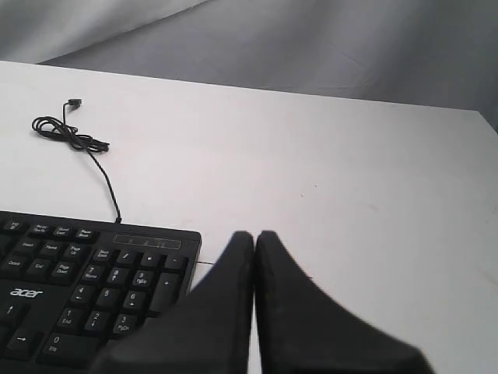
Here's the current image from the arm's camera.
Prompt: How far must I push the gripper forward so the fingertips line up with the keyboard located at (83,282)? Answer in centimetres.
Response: The keyboard located at (83,282): 14.2 centimetres.

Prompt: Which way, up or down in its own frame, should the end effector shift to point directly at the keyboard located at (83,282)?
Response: Shift down.

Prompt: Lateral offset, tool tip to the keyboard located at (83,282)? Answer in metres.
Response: It's 0.123 metres left.

